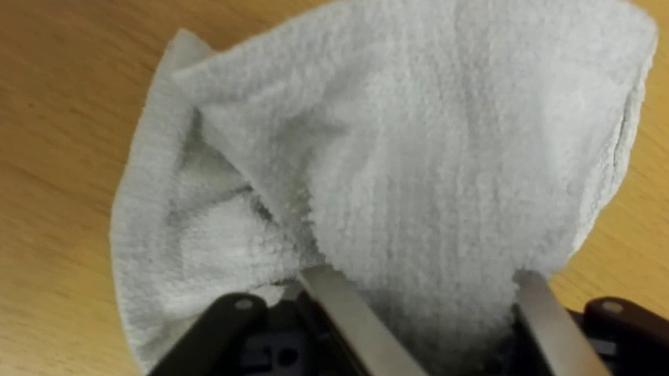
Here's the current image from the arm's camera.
Question: So how far is the white towel at column 439, row 158 from pixel column 585, row 3?
Answer: 2.1 inches.

Question: So how far is pixel column 337, row 161 from pixel column 540, row 52?
Answer: 2.4 inches.

Question: So how far is pixel column 211, row 99 from pixel column 479, row 38?
Answer: 3.0 inches.

Question: So how far is pixel column 389, row 19 from pixel column 190, row 355?
Answer: 3.9 inches.

Question: From this vantage point, how far off is the white towel at column 439, row 158?
Answer: 5.0 inches.

